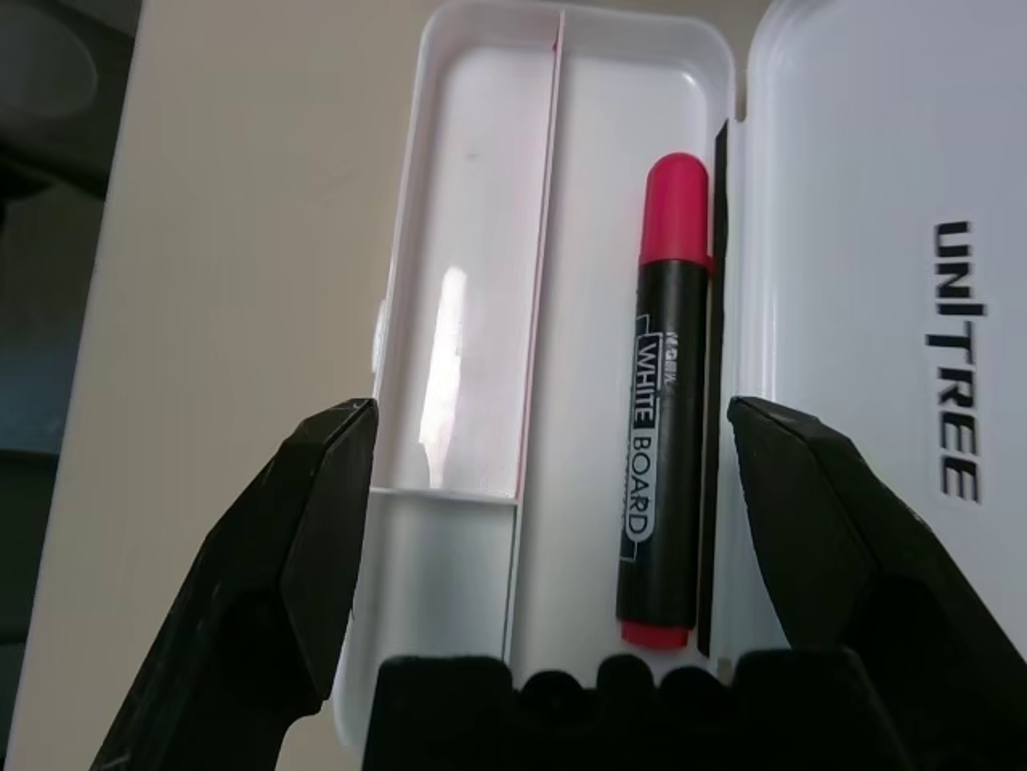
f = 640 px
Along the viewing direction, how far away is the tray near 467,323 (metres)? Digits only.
0.164
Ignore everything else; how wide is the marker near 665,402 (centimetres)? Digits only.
1.7
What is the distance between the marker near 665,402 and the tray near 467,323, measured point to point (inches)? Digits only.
2.1
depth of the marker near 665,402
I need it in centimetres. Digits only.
15.0
